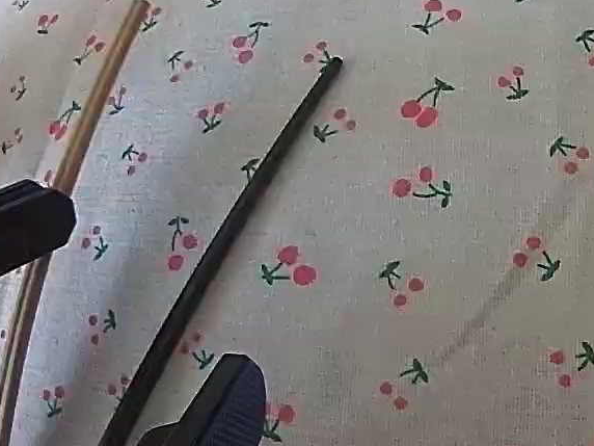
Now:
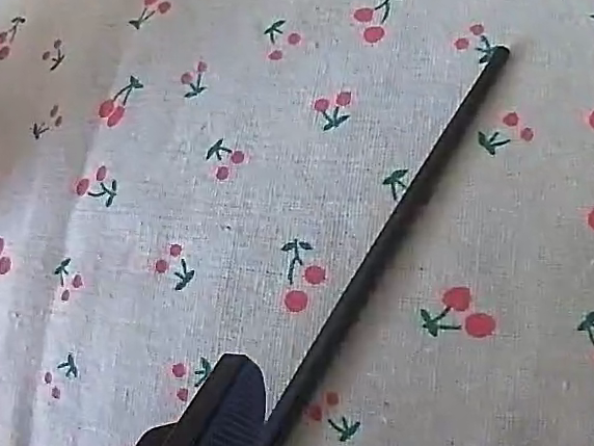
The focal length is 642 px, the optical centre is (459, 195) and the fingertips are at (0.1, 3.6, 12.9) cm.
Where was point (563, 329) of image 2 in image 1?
[368, 277]
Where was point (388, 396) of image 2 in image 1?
[236, 334]
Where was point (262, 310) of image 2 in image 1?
[152, 270]
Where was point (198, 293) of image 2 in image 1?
[109, 261]
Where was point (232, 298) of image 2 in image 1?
[132, 263]
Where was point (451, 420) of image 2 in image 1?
[280, 352]
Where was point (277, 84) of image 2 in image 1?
[174, 101]
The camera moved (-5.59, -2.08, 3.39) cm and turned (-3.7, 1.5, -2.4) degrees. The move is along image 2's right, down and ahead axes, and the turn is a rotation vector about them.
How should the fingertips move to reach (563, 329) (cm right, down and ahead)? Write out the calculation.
Match in image 1: (368, 277)
Lens distortion: small
With the camera's turn undone = (368, 277) rotated by (3.7, -1.5, 2.4) degrees = (349, 231)
Shift in x = 349 - 563 = -214 px
Pixels from centre = 349 - 459 = -110 px
Depth = (focal length * move right - pixels from centre * move ahead) / shift = (642 * (-5.59) - (-110) * 3.39) / (-214) = (-3588.78 - (-372.9)) / (-214) = -3215.88 / (-214) = 15.0 cm
Right of the camera = (x - centre x) * depth / focal length = (563 - 459) * 15.0 / 642 = 2.4 cm
Down from the camera = (y - centre y) * depth / focal length = (329 - 195) * 15.0 / 642 = 3.1 cm
Offset = (right, down, depth) - fingertips = (2.4, 3.1, 15.0) - (0.1, 3.6, 12.9) = (2.3, -0.5, 2.1) cm
Is that point where the fingertips would close? no
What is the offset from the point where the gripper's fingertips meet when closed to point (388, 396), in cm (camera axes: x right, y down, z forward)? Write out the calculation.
Match in image 1: (236, 334)
Lens distortion: too large to triangulate
Depth ~ 14.6 cm
Right of the camera ~ -1.7 cm
Down from the camera ~ 4.7 cm
Offset = (right, down, depth) - fingertips = (-1.7, 4.7, 14.6) - (0.1, 3.6, 12.9) = (-1.8, 1.1, 1.7) cm
Is that point where the fingertips would close? maybe
